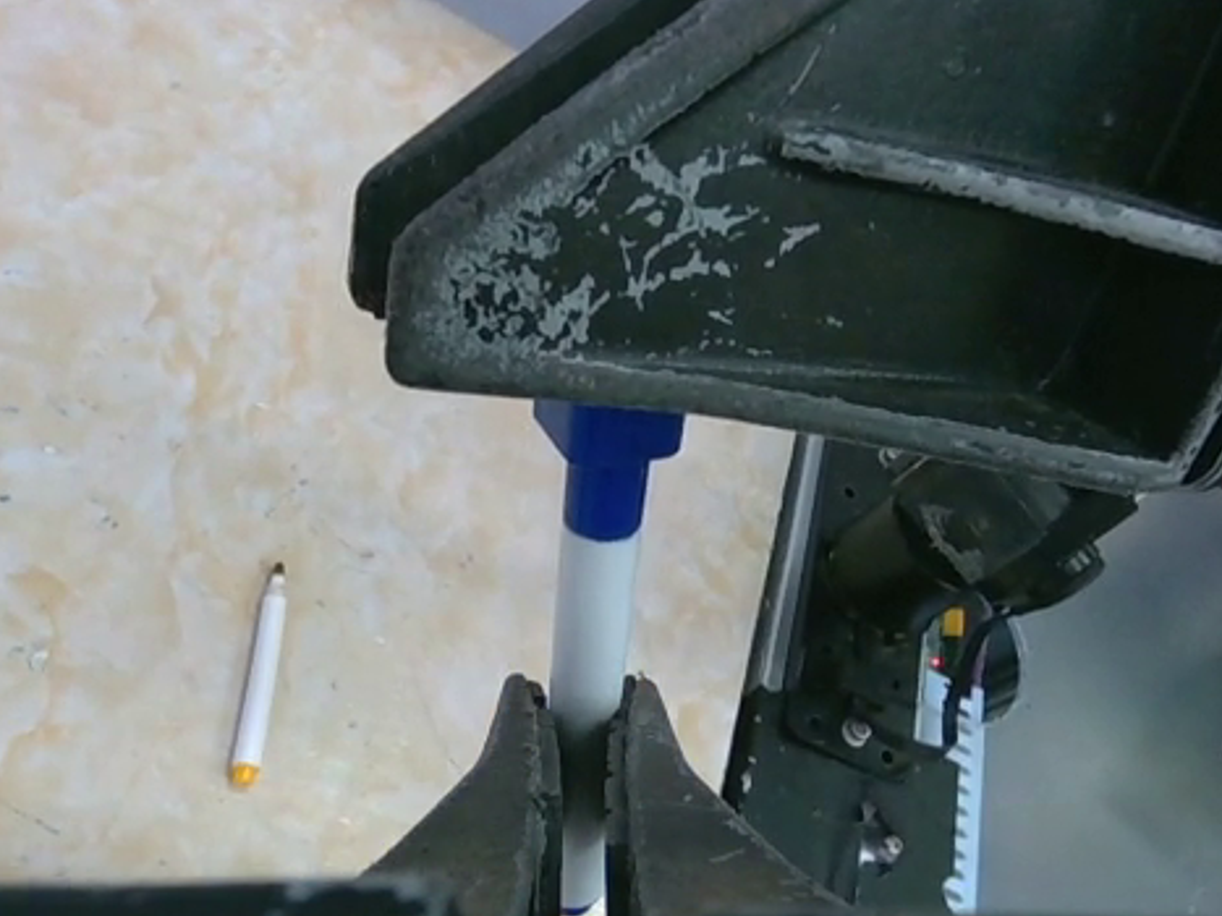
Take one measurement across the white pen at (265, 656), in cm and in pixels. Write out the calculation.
Actual size ≈ 8.6 cm
Edge pixels: (241, 788), (283, 567)
Size in the image = √((283 - 241)² + (788 - 567)²) = 225 px
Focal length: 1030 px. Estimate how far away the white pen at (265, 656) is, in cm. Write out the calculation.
Depth = focal length · actual size / size in the image = 1030 · 8.6 / 225 = 39.4 cm
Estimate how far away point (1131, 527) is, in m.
0.652
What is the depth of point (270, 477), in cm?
41.6
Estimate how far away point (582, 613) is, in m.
0.122
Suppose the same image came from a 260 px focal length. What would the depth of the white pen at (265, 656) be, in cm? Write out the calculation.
Depth = focal length · actual size / size in the image = 260 · 8.6 / 225 = 9.9 cm
